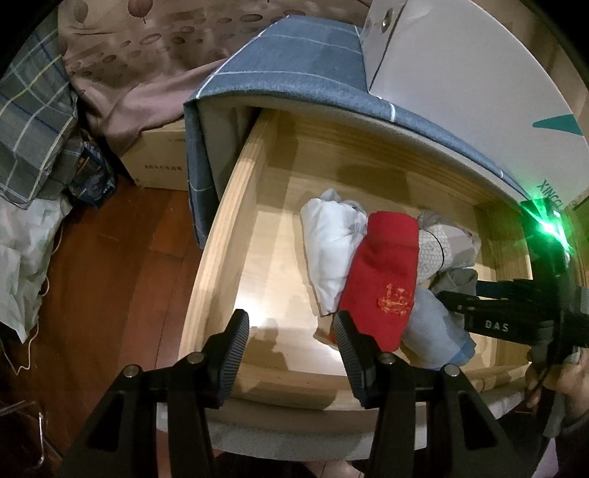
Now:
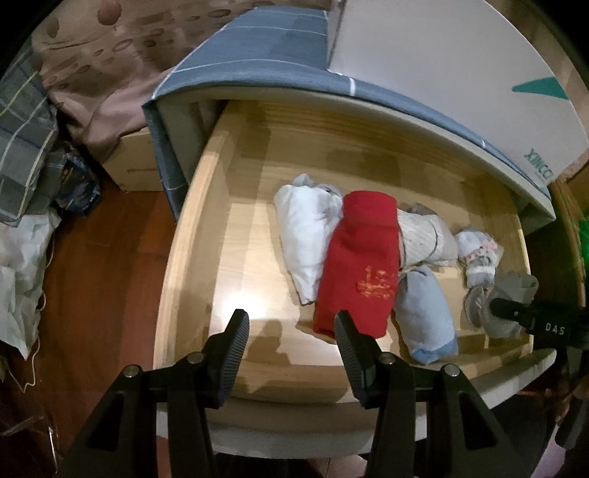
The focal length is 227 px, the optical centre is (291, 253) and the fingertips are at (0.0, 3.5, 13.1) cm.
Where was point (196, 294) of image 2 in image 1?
[223, 298]
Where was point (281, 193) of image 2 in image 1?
[309, 206]
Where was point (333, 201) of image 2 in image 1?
[357, 218]
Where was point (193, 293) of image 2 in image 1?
[221, 298]
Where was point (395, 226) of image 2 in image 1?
[416, 247]
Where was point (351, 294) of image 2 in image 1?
[371, 308]
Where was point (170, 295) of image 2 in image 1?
[201, 297]
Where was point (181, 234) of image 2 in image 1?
[214, 239]
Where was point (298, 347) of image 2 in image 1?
[310, 355]
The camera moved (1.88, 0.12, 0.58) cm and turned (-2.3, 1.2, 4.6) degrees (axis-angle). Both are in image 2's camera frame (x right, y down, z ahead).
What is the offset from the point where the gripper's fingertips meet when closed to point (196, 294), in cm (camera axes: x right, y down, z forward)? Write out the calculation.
Same point in image 1: (223, 298)
Lens distortion: too large to triangulate
Estimated depth ≈ 15.9 cm
Right of the camera ≈ -7.1 cm
Down from the camera ≈ 3.1 cm
Offset = (right, down, depth) - fingertips = (-7.1, 3.1, 15.9) - (0.0, 3.5, 13.1) = (-7.1, -0.4, 2.8) cm
Would closing now pinch that exact spot? no
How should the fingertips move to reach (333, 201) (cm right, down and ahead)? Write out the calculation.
Same point in image 1: (357, 218)
Lens distortion: too large to triangulate
Estimated depth ≈ 20.5 cm
Right of the camera = (x - centre x) * depth / focal length = (333 - 291) * 20.5 / 227 = 3.8 cm
Down from the camera = (y - centre y) * depth / focal length = (201 - 253) * 20.5 / 227 = -4.7 cm
Offset = (right, down, depth) - fingertips = (3.8, -4.7, 20.5) - (0.0, 3.5, 13.1) = (3.8, -8.2, 7.4) cm
Would closing now pinch that exact spot? no
